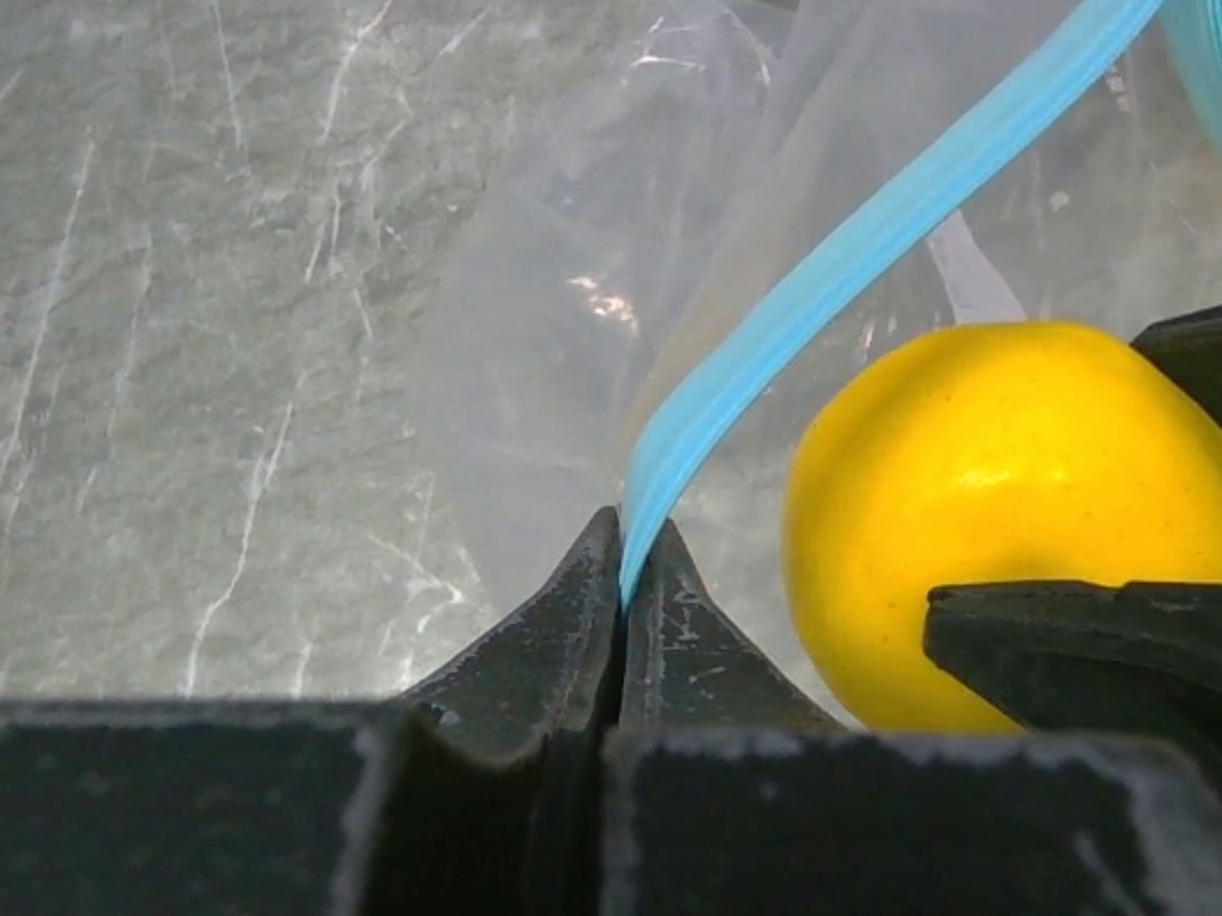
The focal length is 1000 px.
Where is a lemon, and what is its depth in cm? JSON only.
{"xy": [1007, 458], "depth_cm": 13.7}
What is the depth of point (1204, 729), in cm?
9.9
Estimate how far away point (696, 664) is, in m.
0.09
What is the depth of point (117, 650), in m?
0.41
